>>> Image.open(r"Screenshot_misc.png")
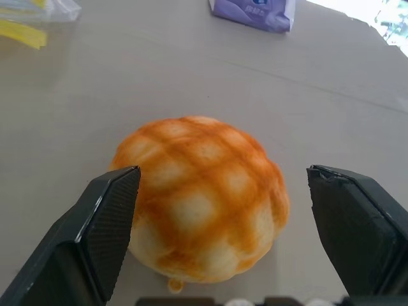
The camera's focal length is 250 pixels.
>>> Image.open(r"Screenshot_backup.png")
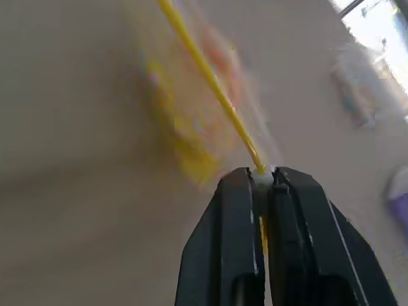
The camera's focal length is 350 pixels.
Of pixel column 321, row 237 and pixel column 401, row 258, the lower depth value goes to pixel column 321, row 237.
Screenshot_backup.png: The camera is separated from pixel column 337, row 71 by 42 cm.
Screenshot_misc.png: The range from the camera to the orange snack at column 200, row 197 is 10 cm.
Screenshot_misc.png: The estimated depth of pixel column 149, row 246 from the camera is 10 cm.
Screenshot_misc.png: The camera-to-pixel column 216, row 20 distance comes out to 35 cm.
